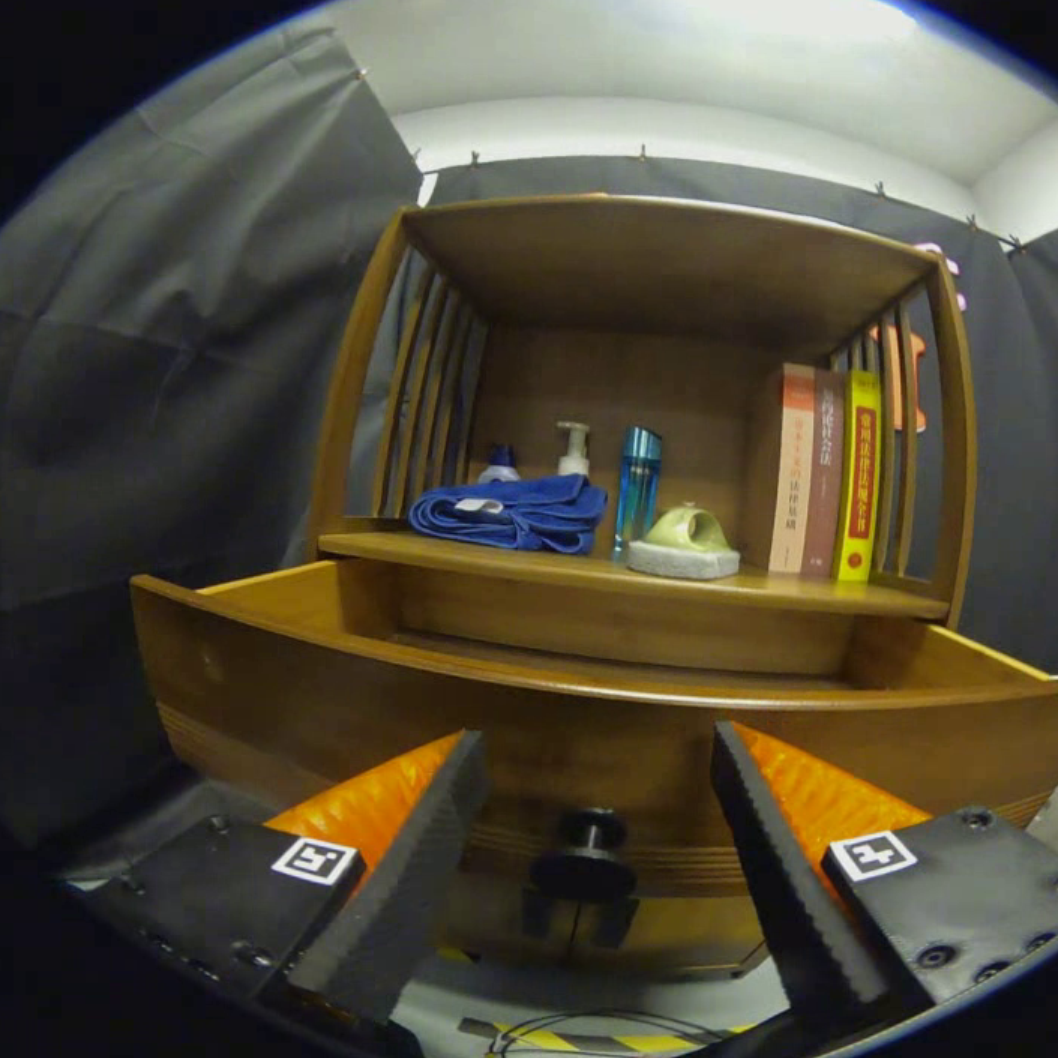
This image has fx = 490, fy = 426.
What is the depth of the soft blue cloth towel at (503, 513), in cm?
52.0
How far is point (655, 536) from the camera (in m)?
0.40
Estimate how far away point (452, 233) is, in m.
0.42
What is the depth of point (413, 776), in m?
0.11
